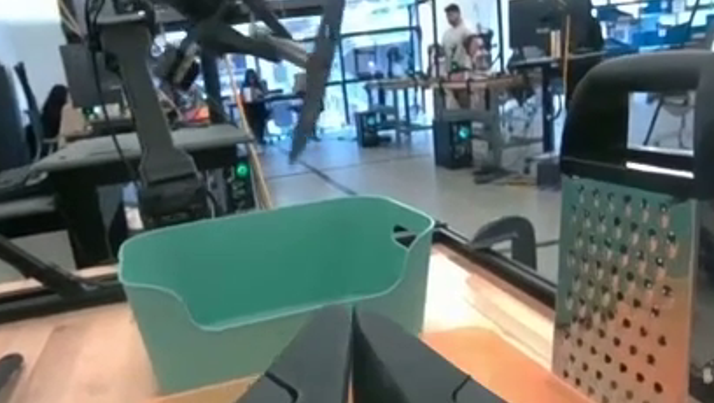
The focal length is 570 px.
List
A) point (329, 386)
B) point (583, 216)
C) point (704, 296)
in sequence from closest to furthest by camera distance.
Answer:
point (329, 386) → point (704, 296) → point (583, 216)

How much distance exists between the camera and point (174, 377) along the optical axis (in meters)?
0.41

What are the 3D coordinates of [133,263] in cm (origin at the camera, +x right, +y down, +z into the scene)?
(-21.2, 5.9, 51.7)

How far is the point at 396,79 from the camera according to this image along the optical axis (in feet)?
17.70

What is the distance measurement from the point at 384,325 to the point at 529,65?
4490mm

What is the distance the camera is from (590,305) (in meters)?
0.39

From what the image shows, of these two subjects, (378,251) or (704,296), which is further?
(378,251)

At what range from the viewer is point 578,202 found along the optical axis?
1.282ft

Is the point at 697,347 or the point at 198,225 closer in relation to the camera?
the point at 697,347

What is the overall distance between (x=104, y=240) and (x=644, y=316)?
1.09m

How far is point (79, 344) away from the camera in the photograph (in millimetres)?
611

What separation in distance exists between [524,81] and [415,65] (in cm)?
133.6

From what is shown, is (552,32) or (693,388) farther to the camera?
(552,32)

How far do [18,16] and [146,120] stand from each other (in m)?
5.22

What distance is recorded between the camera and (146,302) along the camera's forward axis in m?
0.40

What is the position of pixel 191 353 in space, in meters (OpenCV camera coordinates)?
(-0.125, 0.114, 0.411)

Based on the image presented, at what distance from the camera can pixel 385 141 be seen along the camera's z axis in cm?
564.3

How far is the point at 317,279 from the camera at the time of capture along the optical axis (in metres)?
0.61

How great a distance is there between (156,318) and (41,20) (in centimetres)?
556.9

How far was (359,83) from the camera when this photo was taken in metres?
5.41

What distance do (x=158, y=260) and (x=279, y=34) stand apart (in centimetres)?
24.9

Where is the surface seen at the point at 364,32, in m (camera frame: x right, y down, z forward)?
(0.057, -1.586, 5.468)

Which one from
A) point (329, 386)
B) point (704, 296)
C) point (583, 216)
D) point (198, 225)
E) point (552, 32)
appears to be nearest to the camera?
point (329, 386)
